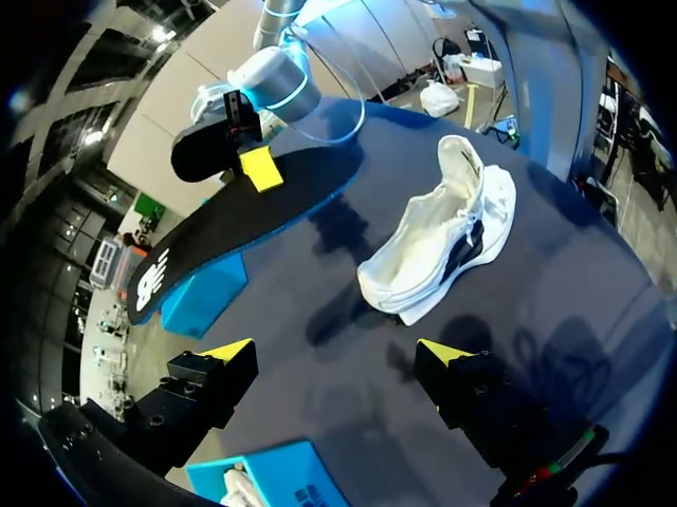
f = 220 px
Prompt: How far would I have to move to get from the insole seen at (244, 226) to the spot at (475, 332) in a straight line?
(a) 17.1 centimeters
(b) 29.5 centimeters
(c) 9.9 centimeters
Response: b

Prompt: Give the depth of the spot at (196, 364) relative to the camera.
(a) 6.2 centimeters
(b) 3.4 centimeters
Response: a

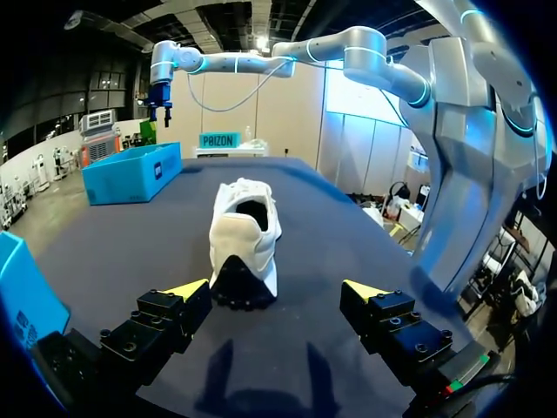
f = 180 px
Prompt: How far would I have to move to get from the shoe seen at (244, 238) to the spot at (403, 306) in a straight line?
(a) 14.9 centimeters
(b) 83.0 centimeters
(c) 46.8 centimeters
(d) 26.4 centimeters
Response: a

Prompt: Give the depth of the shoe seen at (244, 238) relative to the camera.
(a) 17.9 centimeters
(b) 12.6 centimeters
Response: a

